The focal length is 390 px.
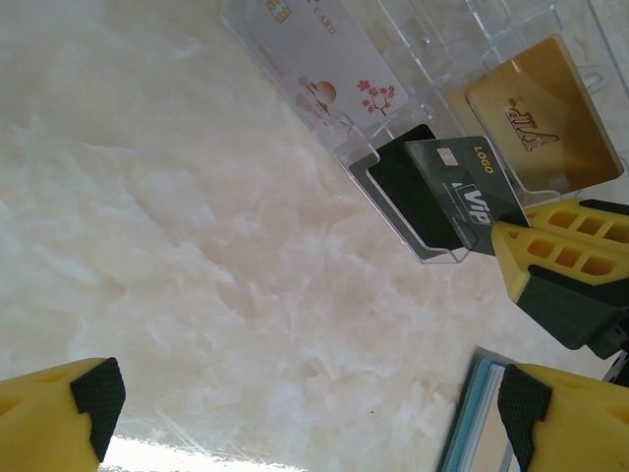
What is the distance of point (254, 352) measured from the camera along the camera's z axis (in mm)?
221

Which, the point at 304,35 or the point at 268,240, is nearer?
the point at 304,35

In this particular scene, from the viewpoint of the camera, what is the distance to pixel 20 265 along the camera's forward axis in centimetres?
17.2

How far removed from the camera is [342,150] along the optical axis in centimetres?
23.7

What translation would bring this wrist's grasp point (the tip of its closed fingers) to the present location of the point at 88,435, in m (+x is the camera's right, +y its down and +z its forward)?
(-0.047, 0.007, -0.012)

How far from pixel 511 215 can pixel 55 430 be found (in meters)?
0.196

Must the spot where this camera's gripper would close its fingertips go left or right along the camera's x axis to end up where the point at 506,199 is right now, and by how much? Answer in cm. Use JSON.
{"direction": "right", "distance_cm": 9.5}

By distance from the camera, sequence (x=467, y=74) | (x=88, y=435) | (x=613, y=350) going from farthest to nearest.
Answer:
(x=467, y=74), (x=613, y=350), (x=88, y=435)

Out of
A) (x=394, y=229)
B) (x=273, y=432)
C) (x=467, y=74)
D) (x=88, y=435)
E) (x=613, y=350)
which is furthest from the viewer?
(x=394, y=229)

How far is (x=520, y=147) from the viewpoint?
0.691 feet

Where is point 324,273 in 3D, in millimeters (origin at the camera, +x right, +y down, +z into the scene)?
(10, 21, 237)

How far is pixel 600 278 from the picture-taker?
6.05 inches

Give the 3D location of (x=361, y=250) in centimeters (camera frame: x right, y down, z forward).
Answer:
(3.4, 0.7, 24.8)

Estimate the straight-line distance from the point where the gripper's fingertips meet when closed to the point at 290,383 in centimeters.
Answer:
14.8

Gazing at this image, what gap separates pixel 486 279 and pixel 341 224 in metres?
0.137

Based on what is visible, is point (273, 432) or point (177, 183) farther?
point (273, 432)

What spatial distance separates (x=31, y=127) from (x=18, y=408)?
5.89 inches

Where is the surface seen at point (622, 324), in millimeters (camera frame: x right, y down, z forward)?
(130, 36, 159)

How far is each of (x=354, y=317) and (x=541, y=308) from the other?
0.106 meters

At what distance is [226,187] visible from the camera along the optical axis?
20.9cm

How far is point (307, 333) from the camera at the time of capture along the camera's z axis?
0.770 ft

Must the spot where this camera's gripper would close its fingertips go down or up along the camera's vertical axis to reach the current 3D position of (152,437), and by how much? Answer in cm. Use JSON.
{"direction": "down", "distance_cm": 6.9}

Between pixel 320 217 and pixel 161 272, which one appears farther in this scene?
pixel 320 217

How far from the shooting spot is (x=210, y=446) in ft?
0.698

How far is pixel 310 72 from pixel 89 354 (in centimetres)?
18.1

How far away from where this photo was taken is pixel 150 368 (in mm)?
197

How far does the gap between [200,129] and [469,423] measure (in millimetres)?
276
